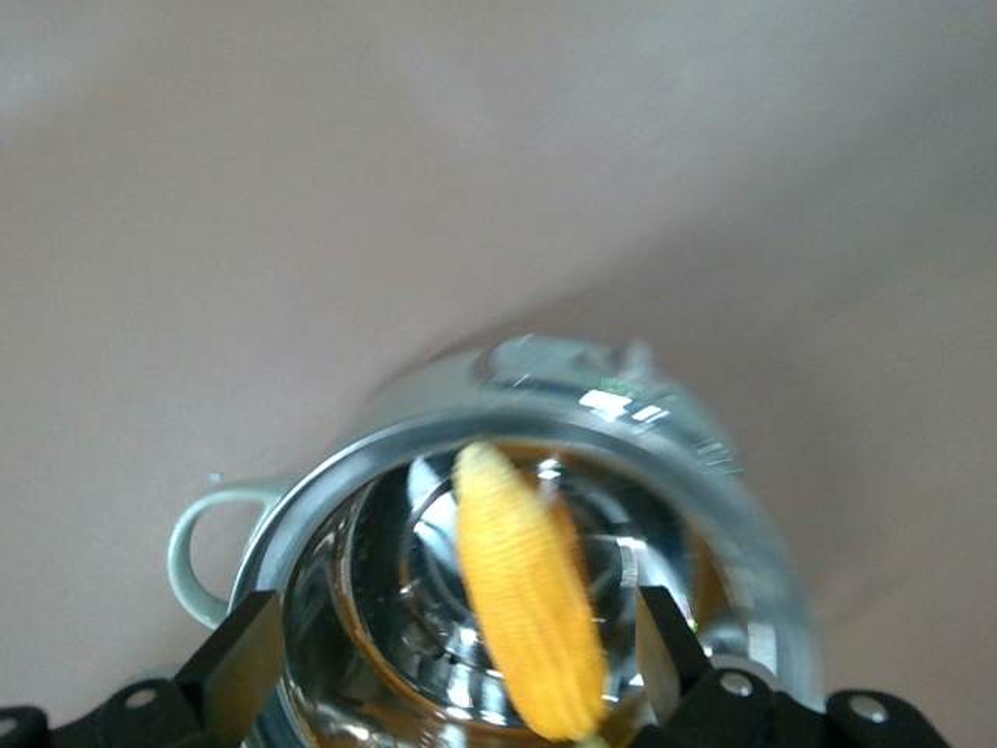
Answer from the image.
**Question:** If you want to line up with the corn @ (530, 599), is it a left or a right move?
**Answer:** right

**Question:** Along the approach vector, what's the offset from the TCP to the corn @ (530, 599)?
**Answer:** about 3.7 inches

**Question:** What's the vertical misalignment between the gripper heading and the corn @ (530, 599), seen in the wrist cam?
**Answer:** down: 1.9 inches

